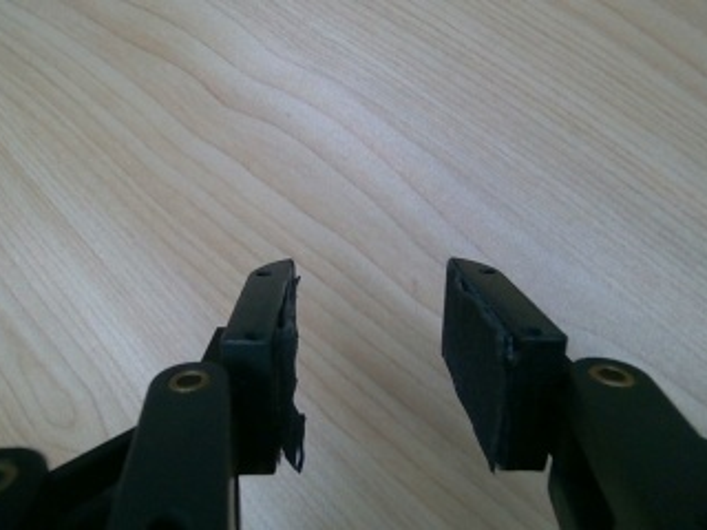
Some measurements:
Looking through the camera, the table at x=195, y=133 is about 17.1 centimeters away.
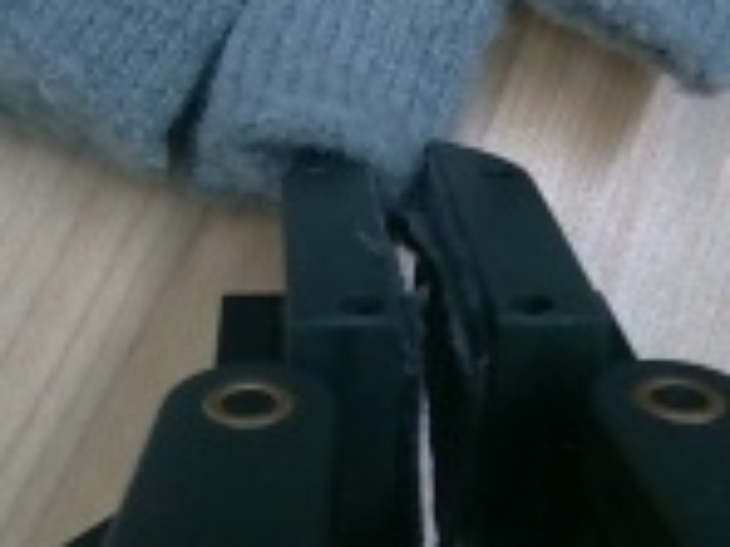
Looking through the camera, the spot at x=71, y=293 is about 11.0 centimeters away.
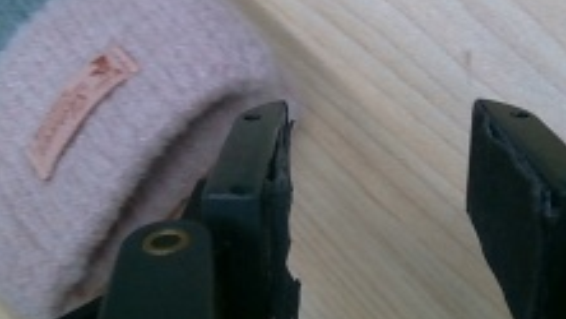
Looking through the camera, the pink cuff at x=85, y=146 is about 11.9 centimeters away.
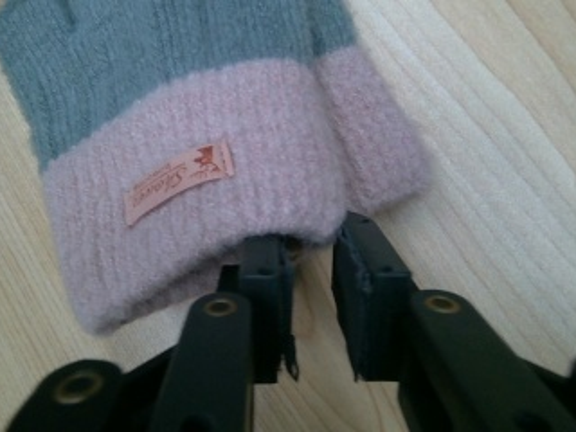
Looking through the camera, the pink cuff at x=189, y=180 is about 8.6 centimeters away.
